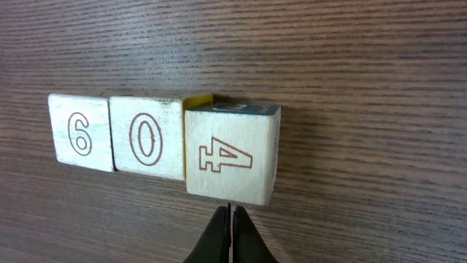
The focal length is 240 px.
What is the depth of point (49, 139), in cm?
14.2
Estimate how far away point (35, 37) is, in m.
0.129
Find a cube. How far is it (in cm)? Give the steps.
Pixel: (80, 120)
Endpoints: (78, 96), (83, 166)
Size in pixels = √((83 − 78)² + (166 − 96)²) = 70 px
Actual size ≈ 2.9 cm
Depth = focal length × actual size ÷ size in pixels = 240 × 2.9 ÷ 70 = 9.9 cm
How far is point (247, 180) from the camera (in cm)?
7.8
